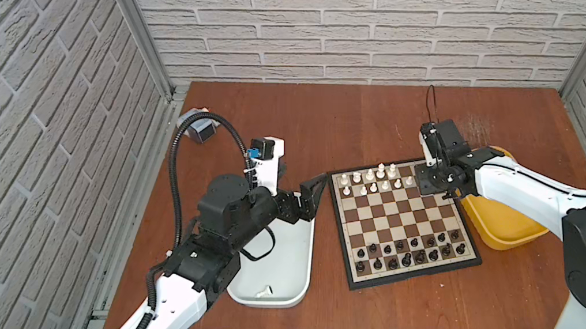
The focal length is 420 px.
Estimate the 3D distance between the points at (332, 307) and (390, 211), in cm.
25.2
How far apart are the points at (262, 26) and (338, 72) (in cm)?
25.5
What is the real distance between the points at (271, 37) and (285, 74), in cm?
13.4
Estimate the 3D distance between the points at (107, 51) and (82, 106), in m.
0.165
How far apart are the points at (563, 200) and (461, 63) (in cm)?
74.2
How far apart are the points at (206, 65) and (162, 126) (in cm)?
21.4
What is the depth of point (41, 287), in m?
0.757
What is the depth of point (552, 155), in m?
1.130
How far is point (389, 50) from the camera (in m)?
1.183
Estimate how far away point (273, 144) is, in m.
0.668
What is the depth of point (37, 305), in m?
0.748
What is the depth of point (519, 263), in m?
0.919
